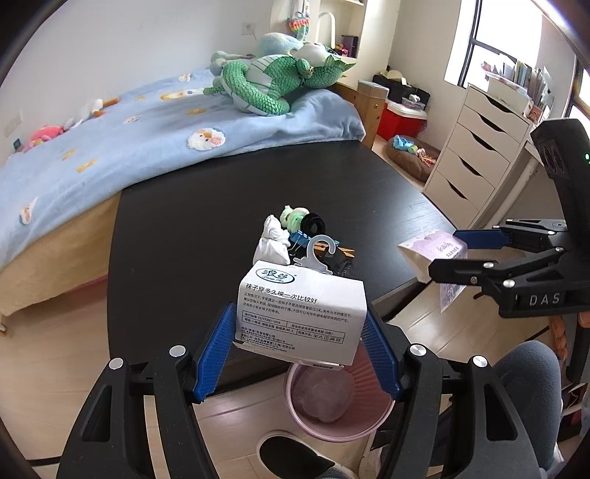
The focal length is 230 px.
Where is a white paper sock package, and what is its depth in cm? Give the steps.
Position in the image: (295, 313)
Opposite edges: (238, 300), (361, 330)
Size in the image = √((361 - 238)² + (330 - 300)²) = 127 px
True size ≈ 6.3 cm
Depth = focal length × true size / size in the image = 230 × 6.3 / 127 = 11.4 cm
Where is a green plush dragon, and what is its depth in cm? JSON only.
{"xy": [257, 83], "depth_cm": 45.4}
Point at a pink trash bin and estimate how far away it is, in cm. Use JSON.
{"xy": [369, 408], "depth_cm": 38.1}
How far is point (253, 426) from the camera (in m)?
0.438
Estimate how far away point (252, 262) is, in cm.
28.3
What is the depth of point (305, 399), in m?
0.466
